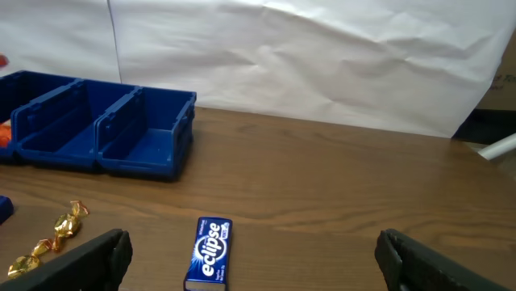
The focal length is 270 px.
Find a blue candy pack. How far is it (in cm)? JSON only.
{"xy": [206, 275], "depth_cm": 23.3}
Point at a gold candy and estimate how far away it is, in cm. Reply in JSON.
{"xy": [67, 226], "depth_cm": 27.0}
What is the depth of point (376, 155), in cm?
52.5
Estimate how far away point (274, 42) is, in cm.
51.6
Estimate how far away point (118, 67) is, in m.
0.549
